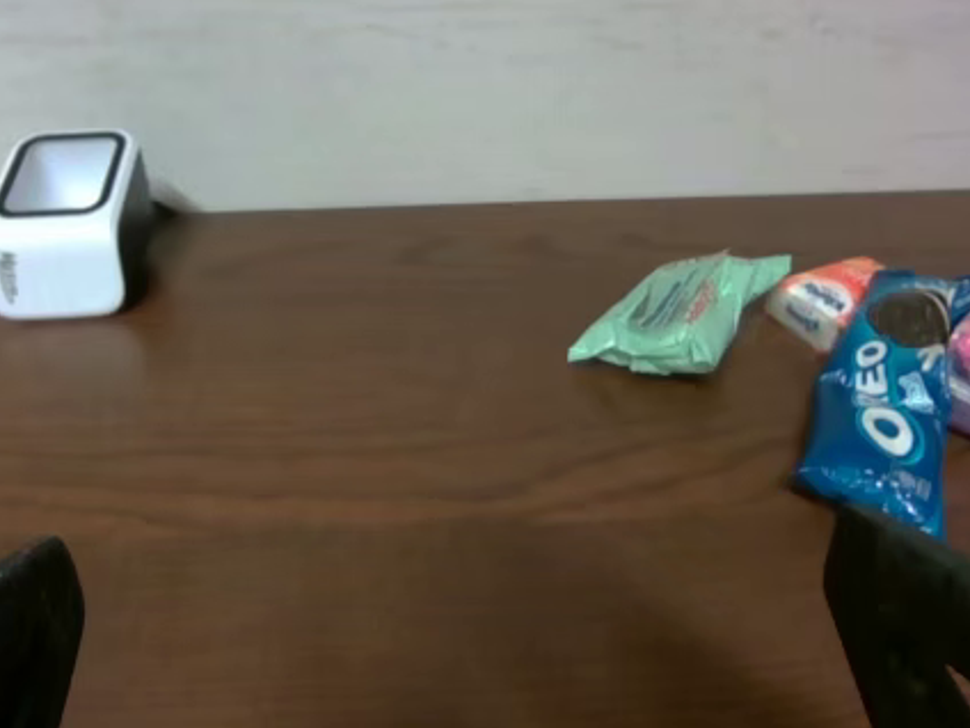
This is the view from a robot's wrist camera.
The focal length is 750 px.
the Oreo pack horizontal offset from tool tip (cm; use signs: + is right)	21.1
the green packet left/right of gripper	right
tool tip to the Oreo pack along axis (cm)	22.8
